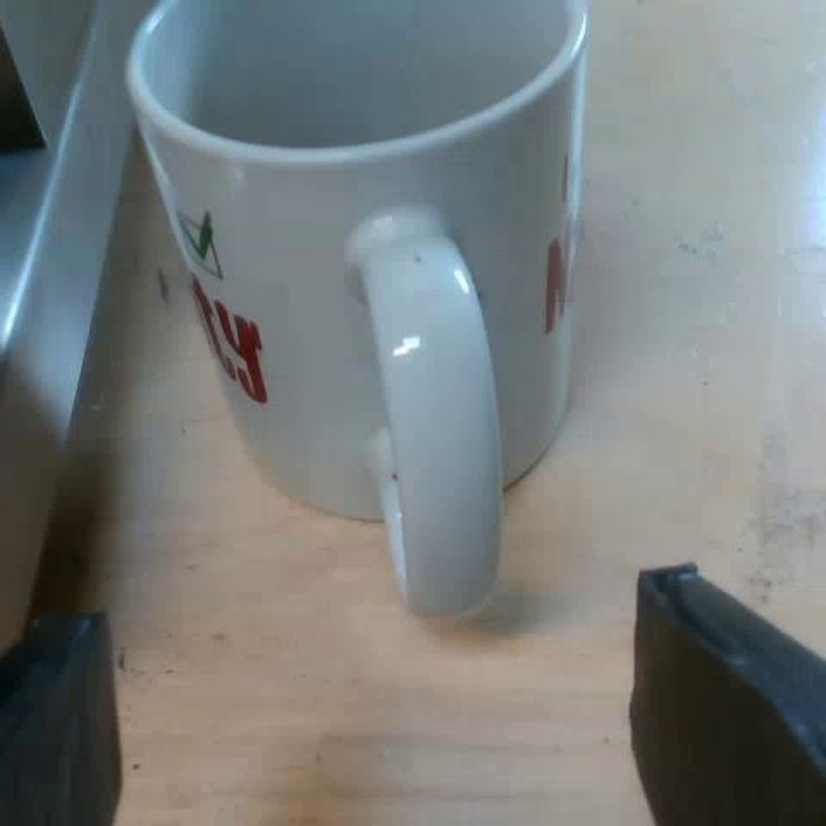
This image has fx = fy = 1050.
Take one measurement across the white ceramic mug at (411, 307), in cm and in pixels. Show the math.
True size ≈ 7.4 cm
Edge pixels: (198, 307), (568, 307)
Size in pixels = 568 − 198 = 370 px
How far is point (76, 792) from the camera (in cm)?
10.1
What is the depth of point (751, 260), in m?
0.28
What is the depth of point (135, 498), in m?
0.24
